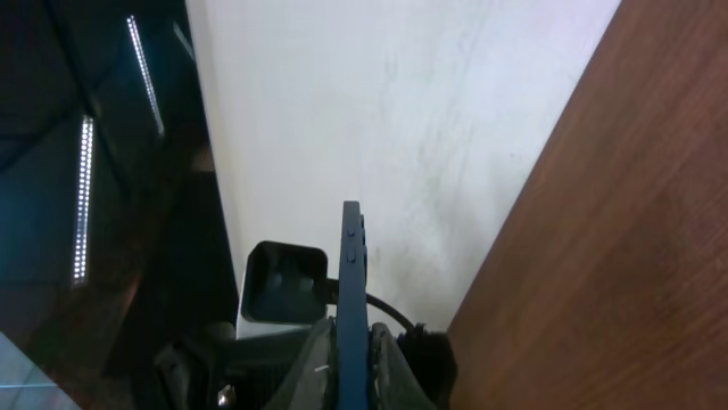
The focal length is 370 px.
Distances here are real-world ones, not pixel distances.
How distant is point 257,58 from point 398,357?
335 millimetres

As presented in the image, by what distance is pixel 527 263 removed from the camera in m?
0.466

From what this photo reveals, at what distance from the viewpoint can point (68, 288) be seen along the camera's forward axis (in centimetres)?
161.9

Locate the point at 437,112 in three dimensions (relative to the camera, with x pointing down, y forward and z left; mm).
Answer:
(-98, 396, -82)

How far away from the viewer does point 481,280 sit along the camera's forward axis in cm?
58.8

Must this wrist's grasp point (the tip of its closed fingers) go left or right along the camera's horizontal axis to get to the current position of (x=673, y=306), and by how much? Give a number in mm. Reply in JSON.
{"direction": "right", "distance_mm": 237}

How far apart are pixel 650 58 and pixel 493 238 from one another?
0.986ft

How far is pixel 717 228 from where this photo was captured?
0.249 meters

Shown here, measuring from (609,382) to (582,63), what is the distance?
1.007ft

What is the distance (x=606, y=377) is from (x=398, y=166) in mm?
292

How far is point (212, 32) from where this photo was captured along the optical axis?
1.067 feet

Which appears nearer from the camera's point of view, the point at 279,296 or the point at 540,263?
the point at 279,296

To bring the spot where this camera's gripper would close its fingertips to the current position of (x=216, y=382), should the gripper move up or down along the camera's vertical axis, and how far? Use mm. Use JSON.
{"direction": "down", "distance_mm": 40}

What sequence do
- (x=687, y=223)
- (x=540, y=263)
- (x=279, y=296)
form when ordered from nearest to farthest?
(x=279, y=296) → (x=687, y=223) → (x=540, y=263)

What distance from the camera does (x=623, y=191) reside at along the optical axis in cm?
32.3

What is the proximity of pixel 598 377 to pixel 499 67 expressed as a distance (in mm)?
312

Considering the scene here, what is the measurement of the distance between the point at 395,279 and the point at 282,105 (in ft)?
1.112

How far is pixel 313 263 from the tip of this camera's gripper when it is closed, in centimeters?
11.9

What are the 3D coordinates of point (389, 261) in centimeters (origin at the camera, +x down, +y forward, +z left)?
(8.7, 56.2, -4.4)

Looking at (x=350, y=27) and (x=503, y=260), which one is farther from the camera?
(x=503, y=260)

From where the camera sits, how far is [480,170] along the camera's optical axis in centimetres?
45.5

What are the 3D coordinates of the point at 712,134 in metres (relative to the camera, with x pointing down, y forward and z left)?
(-0.048, 0.254, -0.244)

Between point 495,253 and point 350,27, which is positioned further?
point 495,253

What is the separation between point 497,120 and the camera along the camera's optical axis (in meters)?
0.409

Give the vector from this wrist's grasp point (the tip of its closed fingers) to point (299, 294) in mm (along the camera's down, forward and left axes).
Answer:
(15, 107, 33)

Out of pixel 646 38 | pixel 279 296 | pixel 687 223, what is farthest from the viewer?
pixel 646 38

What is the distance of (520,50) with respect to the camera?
35.7 cm
